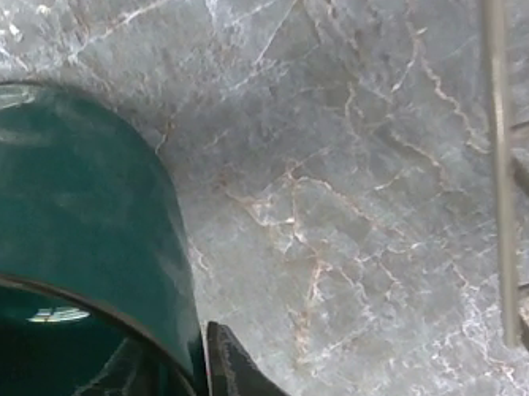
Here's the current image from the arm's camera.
Which way, and how far, should the hand shift sideways to be centered on the glossy dark green mug seen at (5, 255)?
Answer:
The side offset from the fingertips to the glossy dark green mug seen at (5, 255) works out to 2.6 cm left.
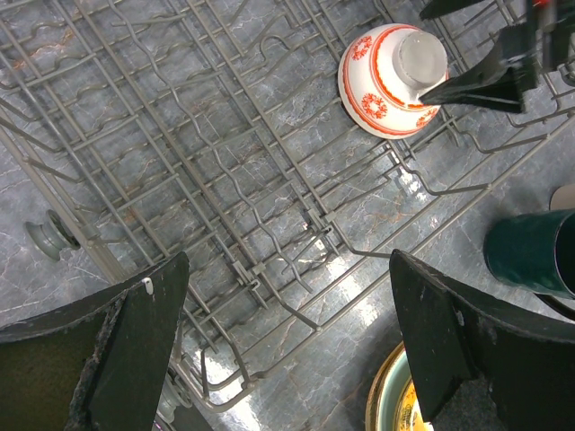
Which way, and how far, should the hand shift sideways to be centered on the dish rack seen at (174, 126)?
Answer:
The side offset from the fingertips to the dish rack seen at (174, 126) works out to 10.2 cm left.
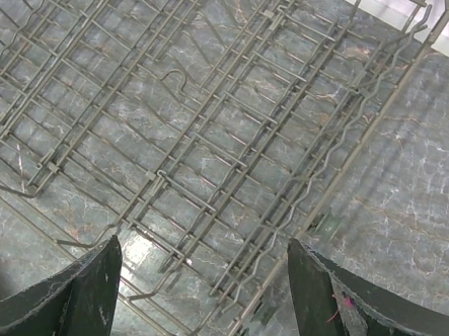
Which way, and how far, should the hand shift sideways to be centered on the dish rack seen at (177, 102)?
Answer:
The side offset from the fingertips to the dish rack seen at (177, 102) works out to 3.2 cm left.
